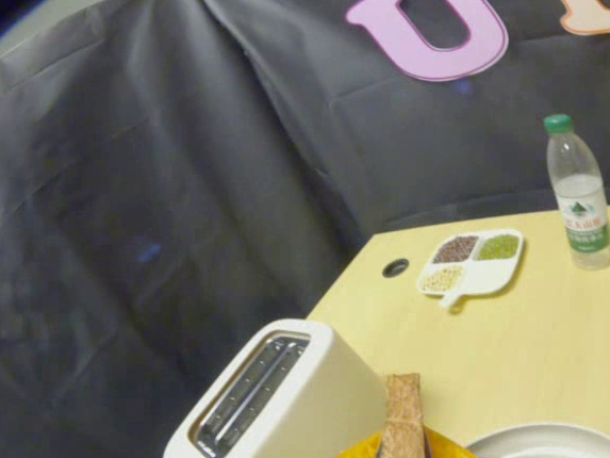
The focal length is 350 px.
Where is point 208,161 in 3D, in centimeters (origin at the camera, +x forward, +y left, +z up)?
(82.5, 24.3, 19.5)

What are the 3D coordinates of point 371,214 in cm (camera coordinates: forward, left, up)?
(88.2, -16.5, 4.3)

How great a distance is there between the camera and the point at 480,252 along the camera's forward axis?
1.621 ft

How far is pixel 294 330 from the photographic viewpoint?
30.0 cm

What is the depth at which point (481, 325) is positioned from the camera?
0.378 meters

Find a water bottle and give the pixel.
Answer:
(578, 193)

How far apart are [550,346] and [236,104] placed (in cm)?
88.3

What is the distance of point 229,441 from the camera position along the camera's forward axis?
21.4cm

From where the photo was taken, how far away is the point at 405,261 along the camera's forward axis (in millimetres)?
637

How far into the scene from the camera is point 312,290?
2.944ft

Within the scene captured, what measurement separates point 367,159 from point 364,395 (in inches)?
25.59

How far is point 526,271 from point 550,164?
18.9cm

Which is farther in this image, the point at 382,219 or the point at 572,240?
the point at 382,219

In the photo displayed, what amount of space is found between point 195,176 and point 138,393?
1.866 ft

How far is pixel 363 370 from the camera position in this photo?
279 mm

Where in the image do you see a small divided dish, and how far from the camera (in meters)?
(470, 266), 0.476 meters

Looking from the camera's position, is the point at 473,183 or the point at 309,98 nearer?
the point at 473,183

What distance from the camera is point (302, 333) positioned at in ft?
0.951

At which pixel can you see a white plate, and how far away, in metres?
(581, 453), 0.148 metres

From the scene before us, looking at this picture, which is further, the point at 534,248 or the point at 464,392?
the point at 534,248
